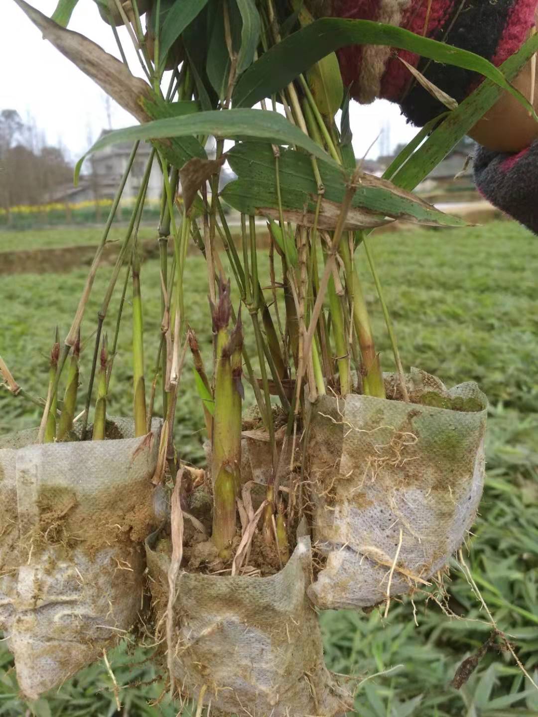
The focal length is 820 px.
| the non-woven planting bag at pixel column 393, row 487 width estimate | 97 mm. |
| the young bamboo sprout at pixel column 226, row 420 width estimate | 14 mm. |
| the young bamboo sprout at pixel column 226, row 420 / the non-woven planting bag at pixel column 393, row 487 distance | 98 mm. |
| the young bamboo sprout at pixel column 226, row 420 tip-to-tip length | 152 mm. |
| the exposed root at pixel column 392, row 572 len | 47 mm. |
